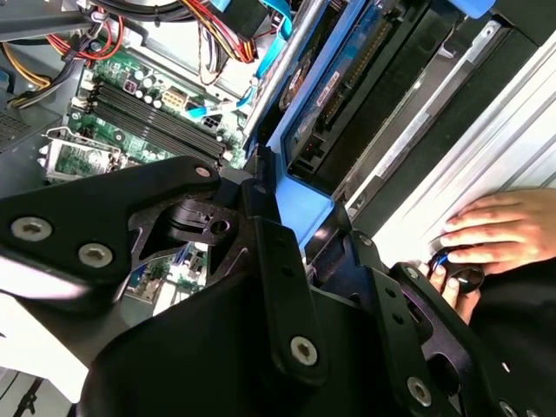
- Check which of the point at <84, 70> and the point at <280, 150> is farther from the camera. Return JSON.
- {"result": "point at <84, 70>"}
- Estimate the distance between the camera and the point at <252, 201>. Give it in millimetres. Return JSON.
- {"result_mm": 107}
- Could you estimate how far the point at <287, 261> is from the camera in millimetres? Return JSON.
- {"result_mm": 86}
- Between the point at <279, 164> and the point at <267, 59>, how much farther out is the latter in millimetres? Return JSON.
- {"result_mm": 109}
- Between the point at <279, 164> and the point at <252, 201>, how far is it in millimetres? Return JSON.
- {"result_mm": 43}
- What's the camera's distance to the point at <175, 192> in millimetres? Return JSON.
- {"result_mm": 93}
